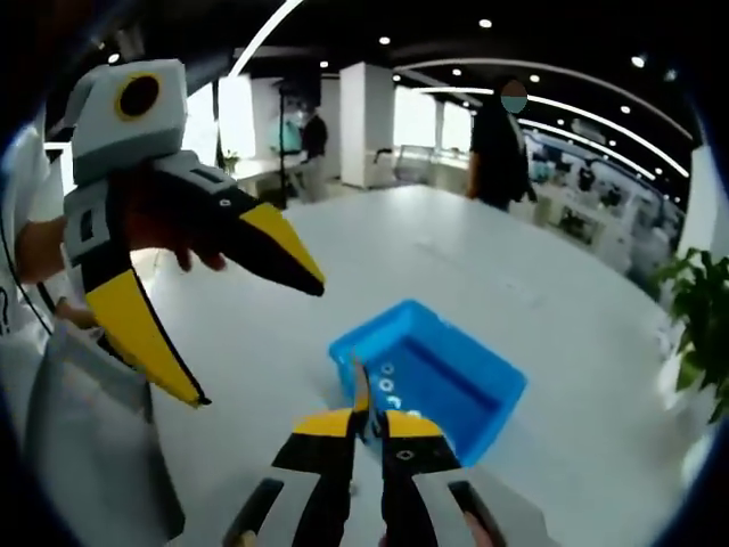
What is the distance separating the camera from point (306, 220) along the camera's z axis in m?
0.666

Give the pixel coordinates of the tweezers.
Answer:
[359,386]

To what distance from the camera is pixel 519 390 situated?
0.616ft

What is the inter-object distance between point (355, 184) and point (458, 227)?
3.501m

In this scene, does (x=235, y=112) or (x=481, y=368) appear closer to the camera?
(x=481, y=368)

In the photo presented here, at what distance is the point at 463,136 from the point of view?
4.114 metres

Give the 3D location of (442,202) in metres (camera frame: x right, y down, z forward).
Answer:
(0.292, -0.343, 0.872)

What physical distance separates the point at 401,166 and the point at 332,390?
9.159 feet

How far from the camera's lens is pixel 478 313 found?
1.174 feet

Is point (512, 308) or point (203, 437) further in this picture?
point (512, 308)

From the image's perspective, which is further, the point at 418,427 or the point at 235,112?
the point at 235,112

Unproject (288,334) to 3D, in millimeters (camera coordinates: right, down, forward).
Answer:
(-109, 62, 316)

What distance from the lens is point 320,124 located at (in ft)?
6.369

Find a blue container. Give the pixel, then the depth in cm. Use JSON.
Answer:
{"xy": [463, 386], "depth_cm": 24.8}

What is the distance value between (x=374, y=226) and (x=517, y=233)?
0.478m

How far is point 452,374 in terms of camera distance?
263mm

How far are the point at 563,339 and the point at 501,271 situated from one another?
207 millimetres

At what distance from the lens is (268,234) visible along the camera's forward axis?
3.80 inches

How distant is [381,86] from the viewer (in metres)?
2.950
